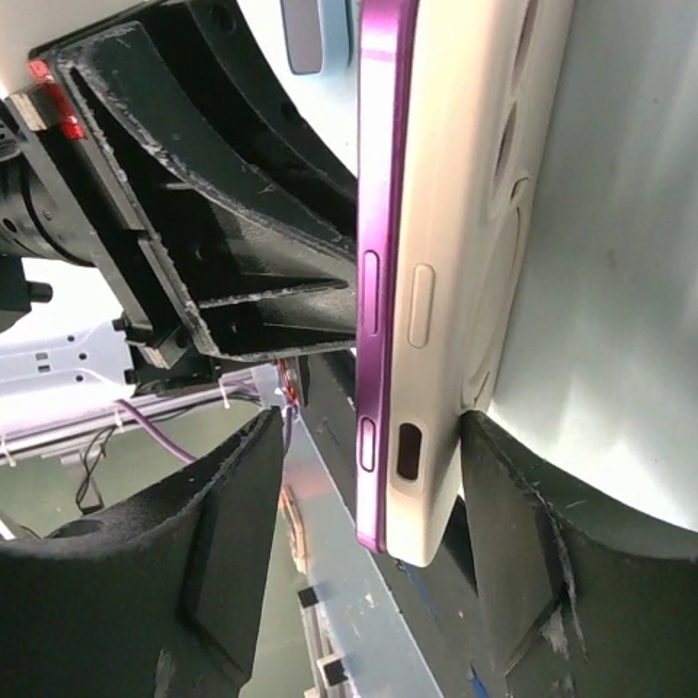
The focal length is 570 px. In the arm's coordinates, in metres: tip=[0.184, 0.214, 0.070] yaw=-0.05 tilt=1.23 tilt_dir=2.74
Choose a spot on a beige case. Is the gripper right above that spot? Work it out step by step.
Beige case: at (487, 58)
Spot straight below the gripper: (545, 374)
Error right in the image ≈ 0.027 m (measured in the arm's xy plane; from this camera angle, the point appears left of the landing spot)
Error up in the image ≈ 0.086 m
Image right, in the arm's axes = (cos(yaw), sin(yaw)) = (cos(-0.05), sin(-0.05)) = (0.999, -0.050)
Image up, in the arm's axes = (-sin(yaw), cos(yaw)) = (0.050, 0.999)
Move = error right × image right + error up × image up = 0.027 × (0.999, -0.050) + 0.086 × (0.050, 0.999) = (0.031, 0.085) m
New position = tip + move = (0.184, 0.214) + (0.031, 0.085) = (0.215, 0.299) m
Length of the move = √(0.031² + 0.085²) = 0.090 m
Lined up (within 0.02 m)? 0.090 ≥ 0.02, so no
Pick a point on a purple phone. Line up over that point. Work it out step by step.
Purple phone: at (387, 21)
Spot straight below the gripper: (545, 374)
Error right in the image ≈ 0.015 m (measured in the arm's xy plane; from this camera angle, the point appears left of the landing spot)
Error up in the image ≈ 0.091 m
Image right, in the arm's axes = (cos(yaw), sin(yaw)) = (cos(-0.05), sin(-0.05)) = (0.999, -0.050)
Image up, in the arm's axes = (-sin(yaw), cos(yaw)) = (0.050, 0.999)
Move = error right × image right + error up × image up = 0.015 × (0.999, -0.050) + 0.091 × (0.050, 0.999) = (0.020, 0.090) m
New position = tip + move = (0.184, 0.214) + (0.020, 0.090) = (0.204, 0.304) m
Length of the move = √(0.020² + 0.090²) = 0.092 m
Lined up before the move (within 0.02 m)? 0.092 ≥ 0.02, so no
